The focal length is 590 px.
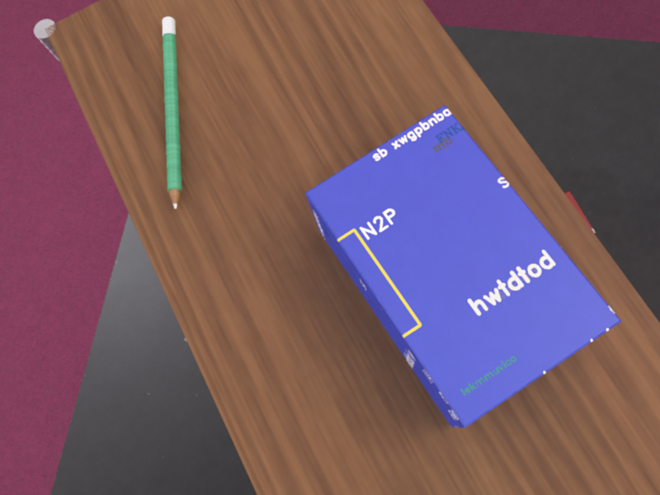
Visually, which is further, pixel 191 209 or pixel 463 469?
pixel 191 209

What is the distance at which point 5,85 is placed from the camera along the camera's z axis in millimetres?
1951

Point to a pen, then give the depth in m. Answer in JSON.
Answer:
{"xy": [172, 110], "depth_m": 0.372}

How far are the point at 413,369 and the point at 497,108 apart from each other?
16.6 centimetres

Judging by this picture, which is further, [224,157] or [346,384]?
[224,157]

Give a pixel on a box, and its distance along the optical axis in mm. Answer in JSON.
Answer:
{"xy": [457, 267], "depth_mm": 270}

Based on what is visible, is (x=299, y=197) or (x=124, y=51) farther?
(x=124, y=51)

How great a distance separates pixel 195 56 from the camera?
1.285ft

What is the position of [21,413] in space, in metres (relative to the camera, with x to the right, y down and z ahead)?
(-0.852, 0.460, 1.631)

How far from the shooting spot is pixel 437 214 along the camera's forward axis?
0.278m

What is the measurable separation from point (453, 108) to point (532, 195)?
72mm

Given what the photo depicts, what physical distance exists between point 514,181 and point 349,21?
15.1cm

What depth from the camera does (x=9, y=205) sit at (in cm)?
182.2

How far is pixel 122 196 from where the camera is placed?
1.206 feet

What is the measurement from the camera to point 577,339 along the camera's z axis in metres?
0.256

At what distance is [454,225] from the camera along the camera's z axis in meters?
0.276

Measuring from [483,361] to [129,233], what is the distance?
0.885 m

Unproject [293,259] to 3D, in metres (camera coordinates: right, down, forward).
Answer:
(-0.021, 0.007, 0.345)

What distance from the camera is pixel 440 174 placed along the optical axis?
0.284m
